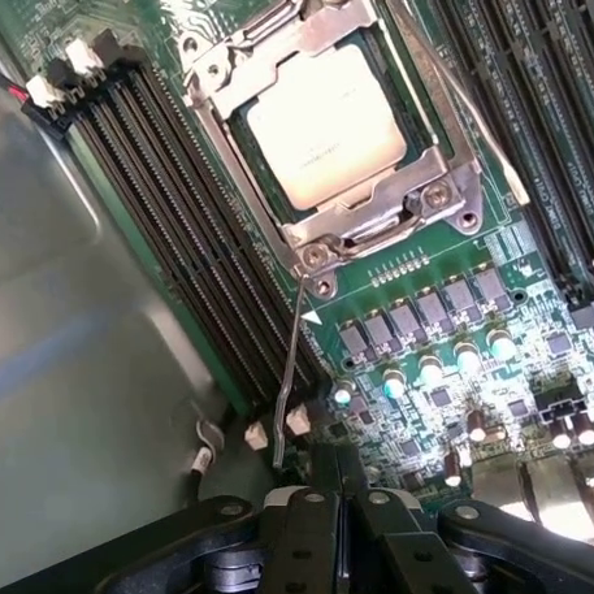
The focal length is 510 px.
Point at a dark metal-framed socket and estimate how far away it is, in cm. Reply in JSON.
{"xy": [451, 194], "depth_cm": 16.2}
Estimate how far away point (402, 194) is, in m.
0.16
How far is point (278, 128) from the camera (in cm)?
16.7
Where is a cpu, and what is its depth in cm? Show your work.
Pixel: (326, 126)
Edge pixels: (288, 60), (356, 183)
Size in the image = sqrt((356 - 288)**2 + (183 - 60)**2) = 141 px
Physical size ~ 4.4 cm
Distance = focal length * physical size / size in the image = 510 * 4.4 / 141 = 15.9 cm
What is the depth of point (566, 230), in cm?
16.1
